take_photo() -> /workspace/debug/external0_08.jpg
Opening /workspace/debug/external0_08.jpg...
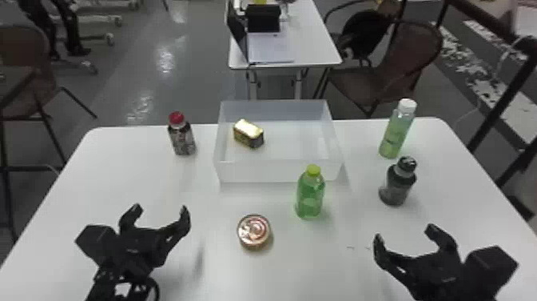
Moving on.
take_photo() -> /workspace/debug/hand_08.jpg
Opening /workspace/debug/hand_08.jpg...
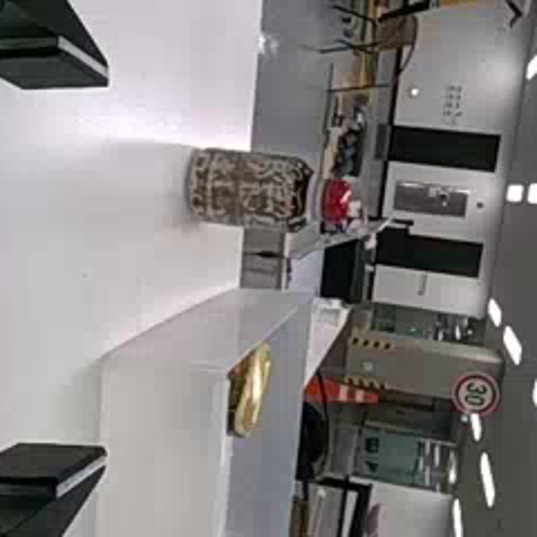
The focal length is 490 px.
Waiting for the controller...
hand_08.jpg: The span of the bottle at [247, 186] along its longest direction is 10.4 cm.
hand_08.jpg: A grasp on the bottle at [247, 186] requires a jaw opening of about 6.0 cm.
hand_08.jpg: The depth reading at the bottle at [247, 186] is 39.4 cm.
